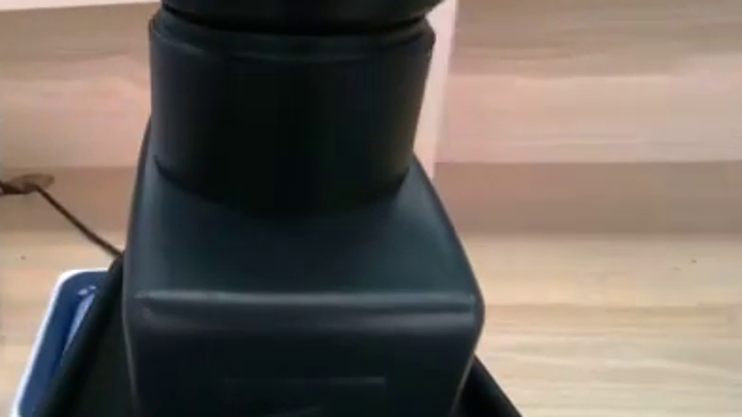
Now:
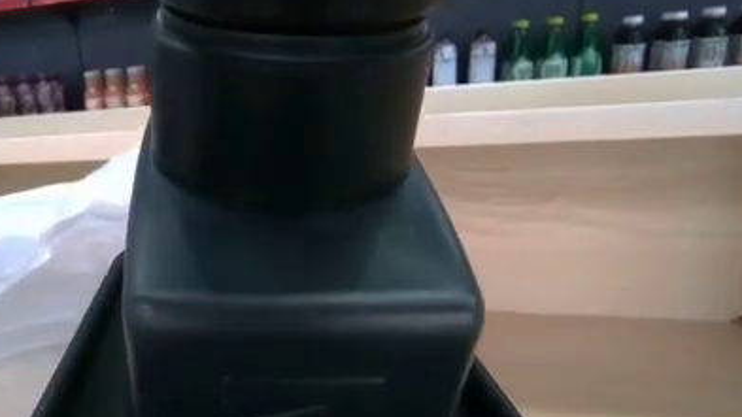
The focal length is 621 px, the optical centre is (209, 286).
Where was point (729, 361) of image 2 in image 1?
hidden
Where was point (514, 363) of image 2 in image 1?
hidden
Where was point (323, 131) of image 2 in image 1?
on the gripper
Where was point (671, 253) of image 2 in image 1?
hidden
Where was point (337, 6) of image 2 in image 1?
on the gripper
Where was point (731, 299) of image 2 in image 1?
hidden
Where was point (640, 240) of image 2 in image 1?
hidden
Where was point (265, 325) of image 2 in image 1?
on the gripper
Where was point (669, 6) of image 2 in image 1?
out of view
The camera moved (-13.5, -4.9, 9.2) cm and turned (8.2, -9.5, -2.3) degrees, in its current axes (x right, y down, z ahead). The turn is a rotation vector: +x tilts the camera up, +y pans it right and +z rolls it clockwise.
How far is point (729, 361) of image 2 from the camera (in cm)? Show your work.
Same point in image 1: hidden, so can't triangulate
Depth by eye ≈ 39.1 cm
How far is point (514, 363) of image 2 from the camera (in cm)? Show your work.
Same point in image 1: hidden, so can't triangulate
Depth by eye ≈ 41.9 cm
